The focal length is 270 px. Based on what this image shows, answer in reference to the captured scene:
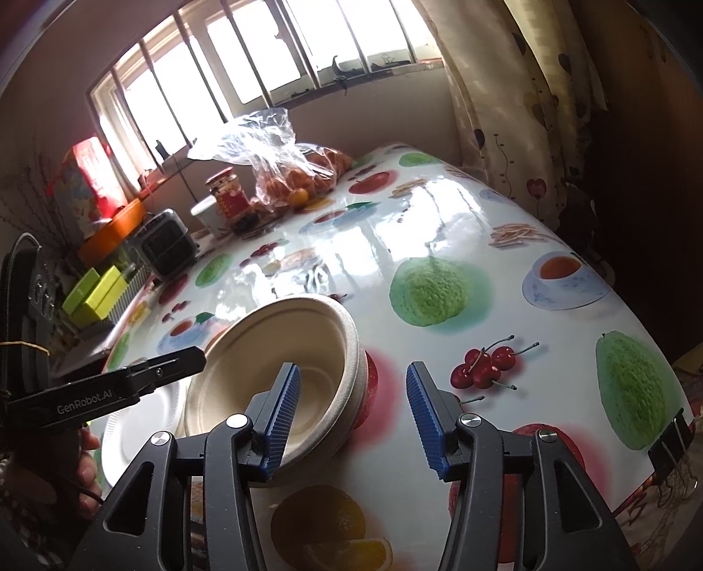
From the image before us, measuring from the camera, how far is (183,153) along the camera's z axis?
0.63 metres

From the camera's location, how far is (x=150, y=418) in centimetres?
22.7

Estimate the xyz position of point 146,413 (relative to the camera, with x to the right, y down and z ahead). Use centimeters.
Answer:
(-24.7, 13.9, 23.6)

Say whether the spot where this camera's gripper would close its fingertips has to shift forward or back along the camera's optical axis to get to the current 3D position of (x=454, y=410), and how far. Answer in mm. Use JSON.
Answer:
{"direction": "back", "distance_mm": 46}

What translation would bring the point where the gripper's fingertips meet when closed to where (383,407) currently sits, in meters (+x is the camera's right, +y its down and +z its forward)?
(0.021, 0.038, 0.043)

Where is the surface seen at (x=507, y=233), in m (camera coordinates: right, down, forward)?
(0.161, -0.067, 0.240)

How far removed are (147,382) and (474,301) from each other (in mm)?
238

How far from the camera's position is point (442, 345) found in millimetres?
190

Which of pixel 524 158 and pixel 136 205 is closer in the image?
pixel 524 158

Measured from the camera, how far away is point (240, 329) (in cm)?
19.6

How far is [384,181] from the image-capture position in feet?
1.47

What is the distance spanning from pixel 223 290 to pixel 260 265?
6.8 centimetres

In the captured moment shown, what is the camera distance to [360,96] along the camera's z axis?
0.57 metres

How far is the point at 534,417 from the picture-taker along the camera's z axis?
0.409ft

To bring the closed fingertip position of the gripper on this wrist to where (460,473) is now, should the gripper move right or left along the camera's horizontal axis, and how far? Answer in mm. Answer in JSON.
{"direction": "right", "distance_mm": 31}

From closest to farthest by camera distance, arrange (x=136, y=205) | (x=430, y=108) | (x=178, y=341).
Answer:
(x=178, y=341)
(x=430, y=108)
(x=136, y=205)

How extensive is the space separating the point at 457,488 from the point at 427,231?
25.8 centimetres

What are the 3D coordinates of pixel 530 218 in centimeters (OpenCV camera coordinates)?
(20.3, -9.0, 24.6)

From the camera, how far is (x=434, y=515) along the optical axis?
109mm

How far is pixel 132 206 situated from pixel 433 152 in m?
0.94

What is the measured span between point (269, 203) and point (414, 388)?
19.24 inches

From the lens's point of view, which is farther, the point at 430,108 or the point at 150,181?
the point at 150,181

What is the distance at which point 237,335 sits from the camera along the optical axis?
0.20 m

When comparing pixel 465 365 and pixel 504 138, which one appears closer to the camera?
pixel 465 365

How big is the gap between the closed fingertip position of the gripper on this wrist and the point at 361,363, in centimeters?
0.7

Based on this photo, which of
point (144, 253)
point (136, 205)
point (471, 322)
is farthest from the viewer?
point (136, 205)

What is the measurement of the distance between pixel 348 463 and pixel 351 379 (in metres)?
0.07
